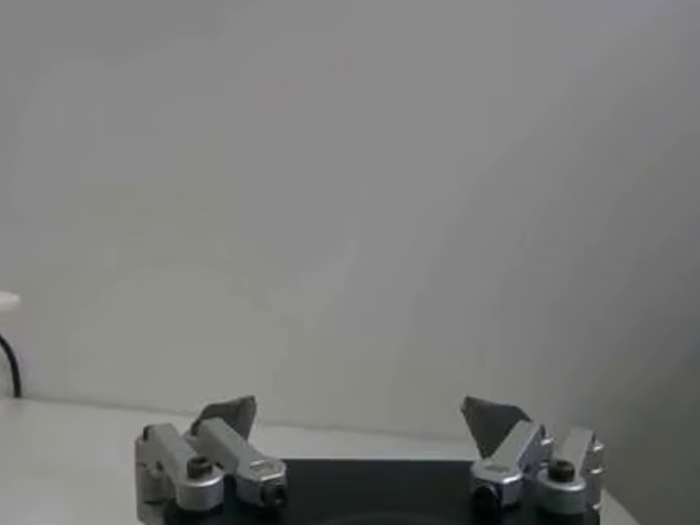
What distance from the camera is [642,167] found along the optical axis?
0.595 metres

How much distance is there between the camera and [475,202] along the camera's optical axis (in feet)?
1.942

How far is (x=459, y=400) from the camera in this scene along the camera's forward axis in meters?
0.622

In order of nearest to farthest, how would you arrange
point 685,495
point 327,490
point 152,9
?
1. point 327,490
2. point 152,9
3. point 685,495

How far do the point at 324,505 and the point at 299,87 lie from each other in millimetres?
494

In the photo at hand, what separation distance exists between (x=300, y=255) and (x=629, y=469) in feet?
1.518

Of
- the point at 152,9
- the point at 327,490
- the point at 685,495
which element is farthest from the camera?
the point at 685,495

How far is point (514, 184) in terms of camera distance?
0.591m

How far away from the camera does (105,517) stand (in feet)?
1.347

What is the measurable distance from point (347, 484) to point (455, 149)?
0.482 m

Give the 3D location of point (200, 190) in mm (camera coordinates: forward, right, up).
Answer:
(578, -159, 76)

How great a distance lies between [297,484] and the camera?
0.491ft

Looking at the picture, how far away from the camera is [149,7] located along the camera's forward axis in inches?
21.64

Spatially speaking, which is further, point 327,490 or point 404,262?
point 404,262

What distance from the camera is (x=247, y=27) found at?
556 millimetres

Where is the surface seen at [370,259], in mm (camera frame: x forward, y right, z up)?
(595, 22, 3)

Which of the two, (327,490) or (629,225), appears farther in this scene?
(629,225)

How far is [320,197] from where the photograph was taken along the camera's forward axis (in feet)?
1.914

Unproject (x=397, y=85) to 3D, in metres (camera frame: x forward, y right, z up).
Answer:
(0.571, 0.049, 0.182)

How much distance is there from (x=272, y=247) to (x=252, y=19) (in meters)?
0.233

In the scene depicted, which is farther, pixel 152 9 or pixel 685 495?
pixel 685 495

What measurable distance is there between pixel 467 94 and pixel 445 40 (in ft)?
0.189

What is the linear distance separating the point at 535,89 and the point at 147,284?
462 mm
